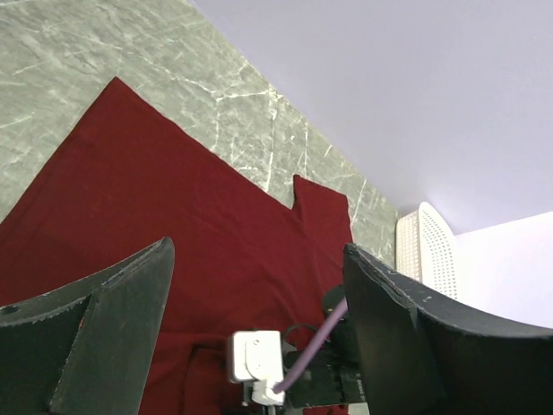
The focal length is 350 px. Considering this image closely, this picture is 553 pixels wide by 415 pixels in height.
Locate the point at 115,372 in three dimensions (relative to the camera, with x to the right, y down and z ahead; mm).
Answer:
(-44, 45, 95)

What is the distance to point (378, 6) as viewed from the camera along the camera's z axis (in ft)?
1.957

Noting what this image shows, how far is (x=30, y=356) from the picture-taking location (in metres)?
0.061

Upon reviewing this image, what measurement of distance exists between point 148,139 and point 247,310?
28.2 centimetres

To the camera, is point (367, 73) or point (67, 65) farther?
point (367, 73)

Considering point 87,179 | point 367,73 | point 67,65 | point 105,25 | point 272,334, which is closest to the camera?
point 272,334

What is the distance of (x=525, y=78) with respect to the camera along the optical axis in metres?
0.646

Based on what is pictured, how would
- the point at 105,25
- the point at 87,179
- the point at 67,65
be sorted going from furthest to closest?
the point at 105,25 > the point at 67,65 > the point at 87,179

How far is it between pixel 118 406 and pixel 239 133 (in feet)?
1.851

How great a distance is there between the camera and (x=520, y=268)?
894 mm

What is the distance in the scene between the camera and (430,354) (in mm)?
68

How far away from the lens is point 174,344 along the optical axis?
415 mm

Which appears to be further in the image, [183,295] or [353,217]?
[353,217]

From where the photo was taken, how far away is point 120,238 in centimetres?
41.2

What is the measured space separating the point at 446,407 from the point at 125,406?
8.7 cm

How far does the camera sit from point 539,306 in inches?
32.39

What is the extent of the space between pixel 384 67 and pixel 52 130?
57.7cm

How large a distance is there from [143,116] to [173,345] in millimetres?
308

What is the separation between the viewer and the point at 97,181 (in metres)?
0.412

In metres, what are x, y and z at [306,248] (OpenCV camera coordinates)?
(0.056, 0.076, 0.651)

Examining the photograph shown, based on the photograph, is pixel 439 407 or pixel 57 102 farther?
pixel 57 102

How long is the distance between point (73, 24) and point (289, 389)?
1.713 feet

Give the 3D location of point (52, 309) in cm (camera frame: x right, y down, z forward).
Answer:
(-4.9, 2.2, 7.4)
